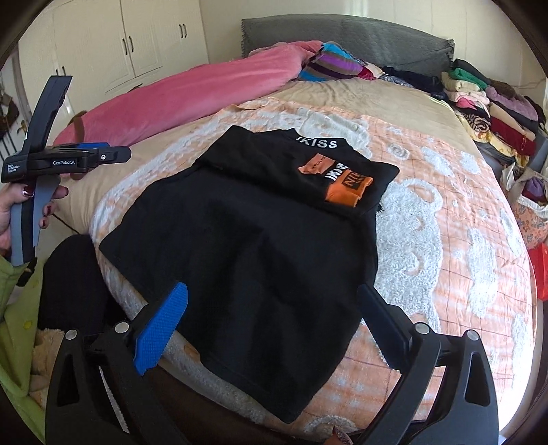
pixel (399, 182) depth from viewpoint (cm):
35.7
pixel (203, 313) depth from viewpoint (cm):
22.1
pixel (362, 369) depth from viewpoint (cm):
16.7
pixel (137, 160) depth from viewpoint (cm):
51.9
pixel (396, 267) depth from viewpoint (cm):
23.3
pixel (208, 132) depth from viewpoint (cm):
56.0
